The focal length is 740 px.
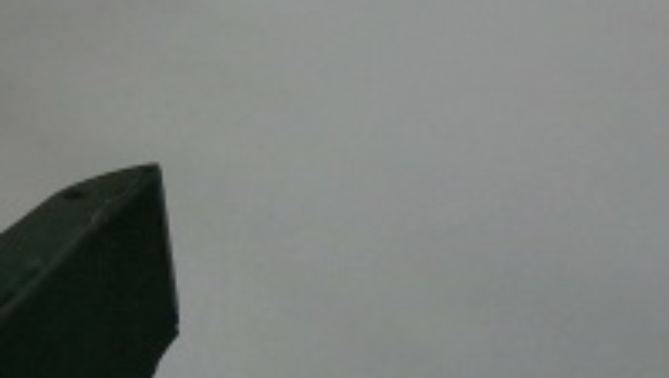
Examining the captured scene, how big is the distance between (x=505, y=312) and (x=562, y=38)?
5.27 inches

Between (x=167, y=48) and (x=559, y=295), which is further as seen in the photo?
(x=167, y=48)

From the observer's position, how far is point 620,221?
0.655ft

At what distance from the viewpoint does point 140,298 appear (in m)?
0.08

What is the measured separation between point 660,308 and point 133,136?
0.539 ft

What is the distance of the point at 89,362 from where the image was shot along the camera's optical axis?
76mm

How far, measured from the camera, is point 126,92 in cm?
25.9

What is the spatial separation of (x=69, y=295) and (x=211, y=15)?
238mm

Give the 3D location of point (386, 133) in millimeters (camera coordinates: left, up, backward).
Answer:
(-17, 18, -235)

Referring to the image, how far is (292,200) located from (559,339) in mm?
84

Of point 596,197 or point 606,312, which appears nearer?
point 606,312

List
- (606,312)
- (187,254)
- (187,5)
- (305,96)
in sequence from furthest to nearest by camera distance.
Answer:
(187,5)
(305,96)
(187,254)
(606,312)

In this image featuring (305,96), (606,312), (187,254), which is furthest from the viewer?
(305,96)

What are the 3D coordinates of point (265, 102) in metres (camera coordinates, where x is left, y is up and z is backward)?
(0.022, 0.029, -0.250)

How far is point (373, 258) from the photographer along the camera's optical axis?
196 mm

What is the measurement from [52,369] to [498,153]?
6.81 inches

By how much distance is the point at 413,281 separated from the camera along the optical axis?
189 millimetres

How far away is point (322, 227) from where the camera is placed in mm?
206

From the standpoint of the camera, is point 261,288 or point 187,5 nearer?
point 261,288

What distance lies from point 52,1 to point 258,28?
0.283 feet

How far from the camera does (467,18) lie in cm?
28.4

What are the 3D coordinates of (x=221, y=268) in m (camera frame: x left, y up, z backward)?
(0.028, -0.020, -0.197)

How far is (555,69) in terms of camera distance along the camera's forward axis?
0.841 feet
